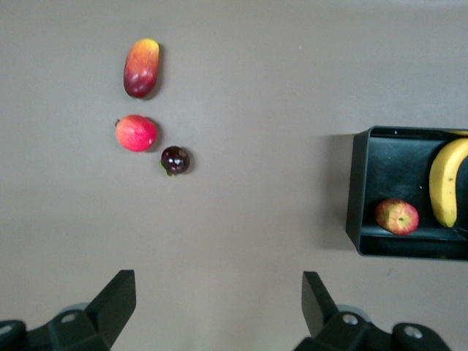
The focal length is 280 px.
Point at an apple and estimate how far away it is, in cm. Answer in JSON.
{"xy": [397, 216], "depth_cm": 54.9}
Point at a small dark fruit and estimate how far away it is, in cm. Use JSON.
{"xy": [174, 157], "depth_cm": 58.0}
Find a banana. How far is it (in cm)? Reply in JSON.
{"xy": [450, 156], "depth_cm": 56.1}
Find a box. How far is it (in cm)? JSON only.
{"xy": [392, 160], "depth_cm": 59.9}
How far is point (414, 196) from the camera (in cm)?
60.6
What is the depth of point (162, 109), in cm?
62.2
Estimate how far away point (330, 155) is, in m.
0.608
